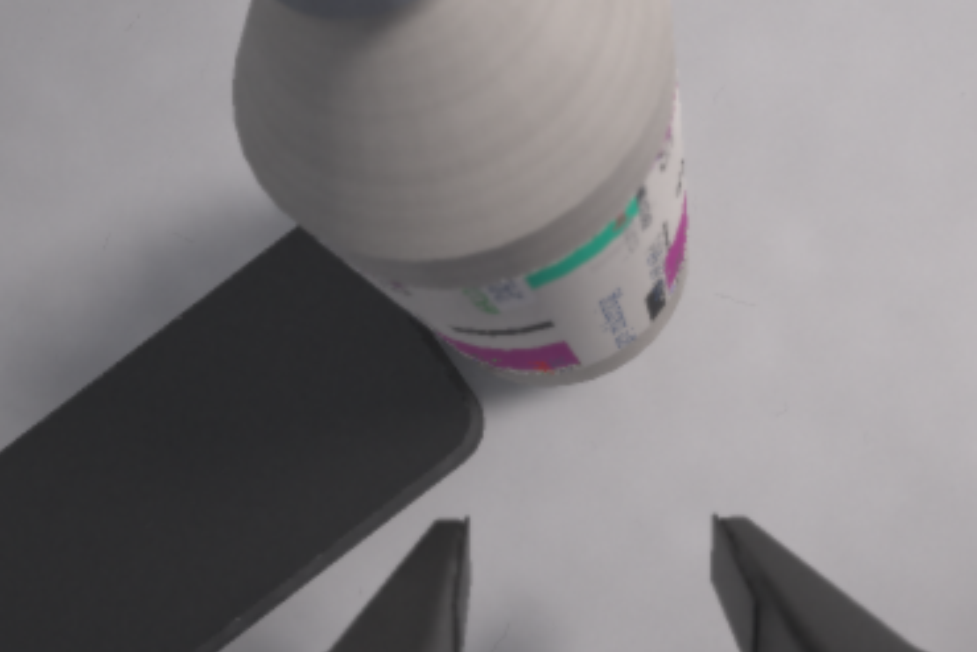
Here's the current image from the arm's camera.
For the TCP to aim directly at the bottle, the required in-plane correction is 20 mm to the left and 75 mm up.
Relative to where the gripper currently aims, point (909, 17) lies 85 mm to the right and 91 mm up.
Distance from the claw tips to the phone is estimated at 120 mm.
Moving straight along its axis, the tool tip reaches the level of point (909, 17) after 93 mm.
